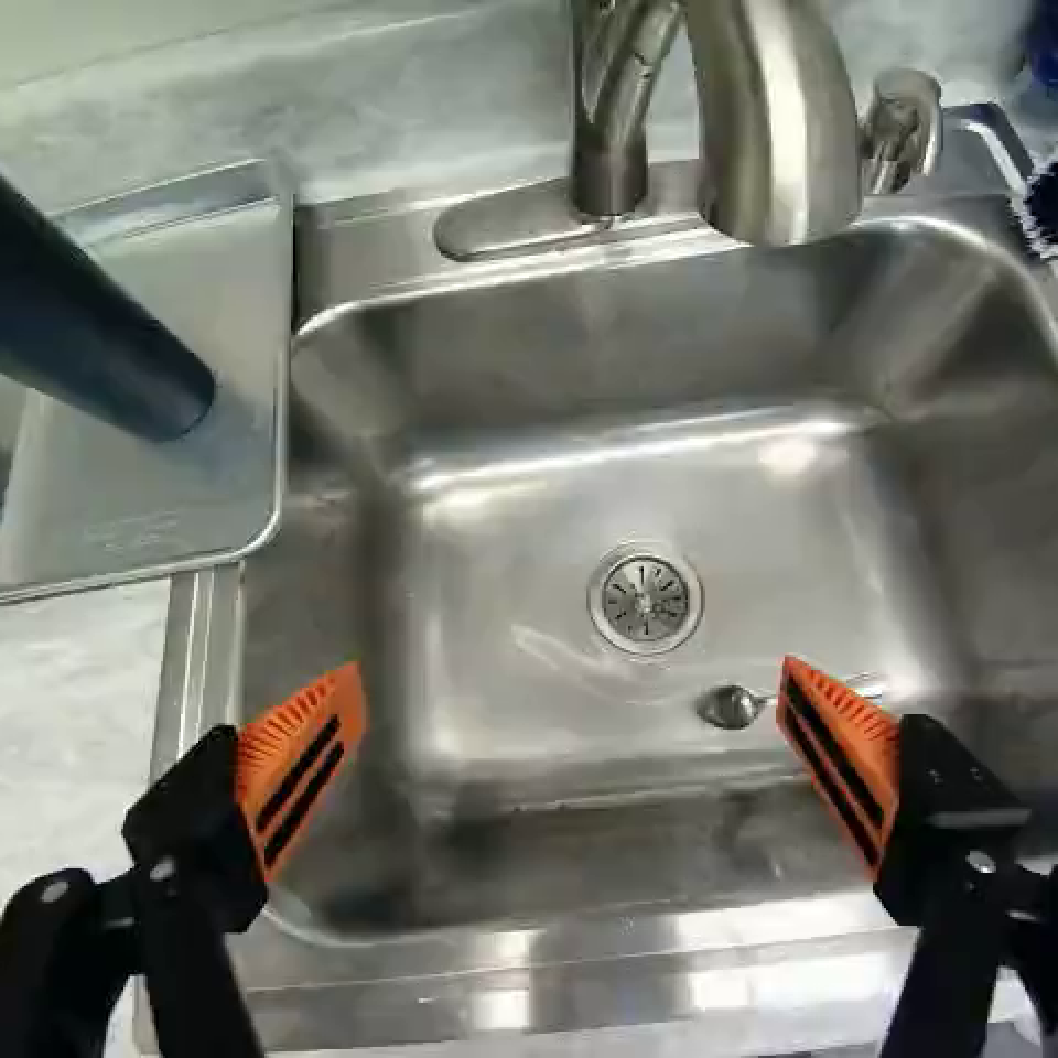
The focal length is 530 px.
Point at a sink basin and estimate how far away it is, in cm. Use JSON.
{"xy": [602, 479], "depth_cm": 54.5}
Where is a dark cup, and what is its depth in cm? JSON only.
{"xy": [73, 331], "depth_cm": 27.2}
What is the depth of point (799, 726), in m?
0.17
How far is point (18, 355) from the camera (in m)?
0.26
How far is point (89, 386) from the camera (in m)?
0.30
